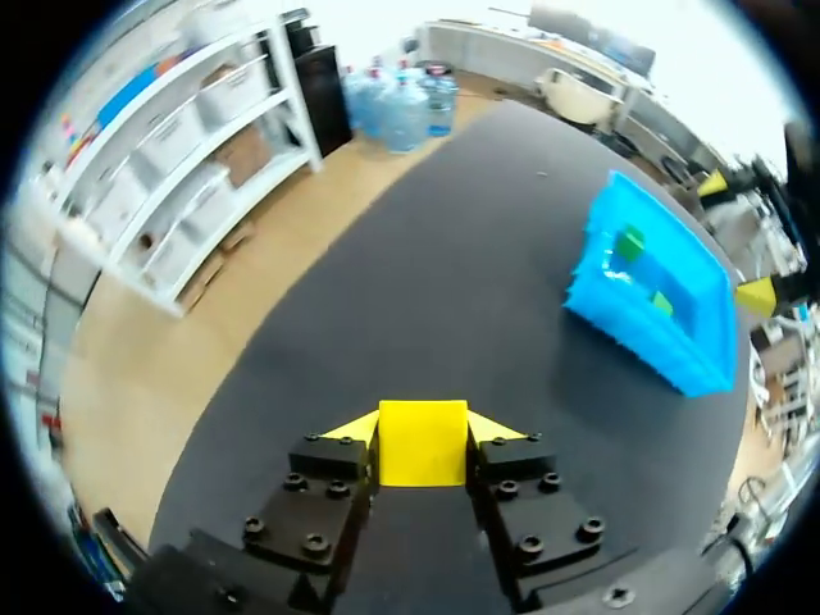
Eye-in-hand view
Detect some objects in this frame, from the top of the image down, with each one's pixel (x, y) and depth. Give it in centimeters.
large water bottle: [441, 90]; 109.4 cm
large water bottle: [404, 105]; 102.5 cm
large water bottle: [370, 110]; 113.4 cm
cardboard box: [245, 154]; 93.0 cm
white shelf: [285, 163]; 109.9 cm
white storage bin: [208, 209]; 83.6 cm
green block: [629, 246]; 23.0 cm

